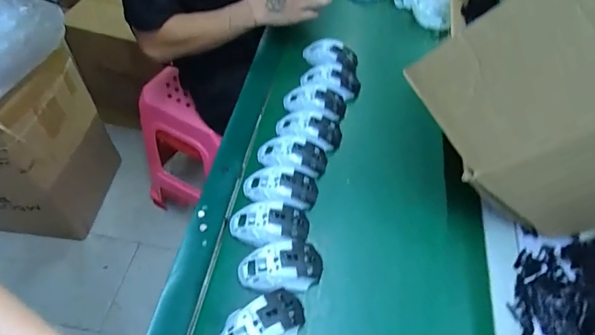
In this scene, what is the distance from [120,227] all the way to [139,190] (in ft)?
0.535

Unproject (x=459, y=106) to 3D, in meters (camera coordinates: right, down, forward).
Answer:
(0.200, -0.075, 0.494)

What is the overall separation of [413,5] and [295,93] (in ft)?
1.331

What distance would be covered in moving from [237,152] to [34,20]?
0.719m

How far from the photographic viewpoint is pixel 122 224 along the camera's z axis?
1.461m

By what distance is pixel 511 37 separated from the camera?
1.425ft

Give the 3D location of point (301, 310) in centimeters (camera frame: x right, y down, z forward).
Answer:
(0.6, 19.2, 53.9)

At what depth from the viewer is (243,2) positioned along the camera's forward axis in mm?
781

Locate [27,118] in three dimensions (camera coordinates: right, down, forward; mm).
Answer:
(-707, -128, 1048)

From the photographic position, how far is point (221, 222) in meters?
0.621

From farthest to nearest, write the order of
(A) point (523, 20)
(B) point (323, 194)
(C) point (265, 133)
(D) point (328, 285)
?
(C) point (265, 133)
(B) point (323, 194)
(D) point (328, 285)
(A) point (523, 20)

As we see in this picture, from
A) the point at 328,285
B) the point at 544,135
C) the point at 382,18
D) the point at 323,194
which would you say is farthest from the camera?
the point at 382,18

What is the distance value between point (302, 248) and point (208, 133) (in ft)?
1.926

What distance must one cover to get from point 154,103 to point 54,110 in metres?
0.278

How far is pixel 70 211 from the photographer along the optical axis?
51.02 inches

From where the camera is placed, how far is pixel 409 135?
77.3 centimetres

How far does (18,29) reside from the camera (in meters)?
0.945

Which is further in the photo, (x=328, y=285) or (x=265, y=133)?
(x=265, y=133)

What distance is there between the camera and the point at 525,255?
60.8cm

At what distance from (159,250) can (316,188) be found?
91.4 cm

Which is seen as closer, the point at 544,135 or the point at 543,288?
the point at 544,135

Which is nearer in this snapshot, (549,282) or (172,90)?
(549,282)

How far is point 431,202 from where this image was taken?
2.305ft
